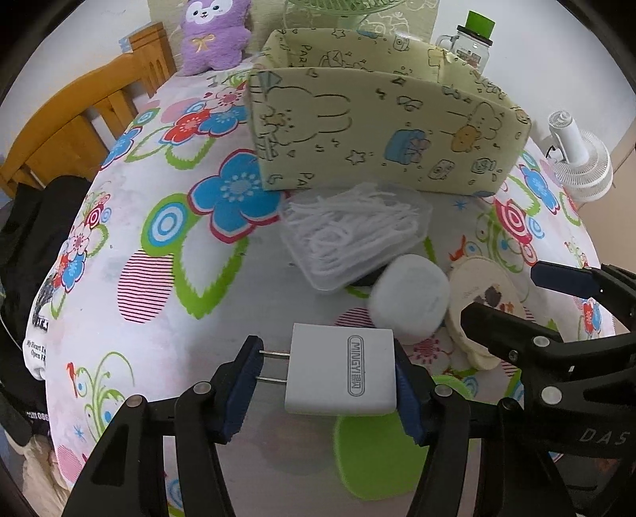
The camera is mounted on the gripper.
Operator: Does pixel (355, 315) or pixel (261, 214) sit farther from the camera?
Robot: pixel (261, 214)
Operator: Is pixel (140, 162) at less than 130 mm from the camera?
Robot: no
Operator: which one closer to camera, pixel (483, 407) or pixel (332, 299)?
Robot: pixel (483, 407)
